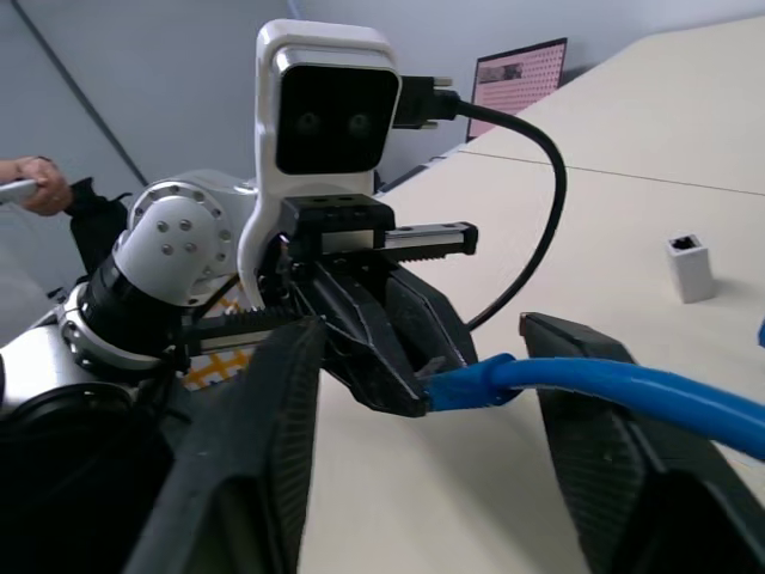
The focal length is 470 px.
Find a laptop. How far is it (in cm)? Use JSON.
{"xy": [518, 74], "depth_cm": 89.7}
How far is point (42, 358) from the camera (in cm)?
26.6
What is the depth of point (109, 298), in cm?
24.9
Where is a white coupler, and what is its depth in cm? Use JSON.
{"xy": [690, 267], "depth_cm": 24.5}
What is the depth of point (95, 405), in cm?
26.4
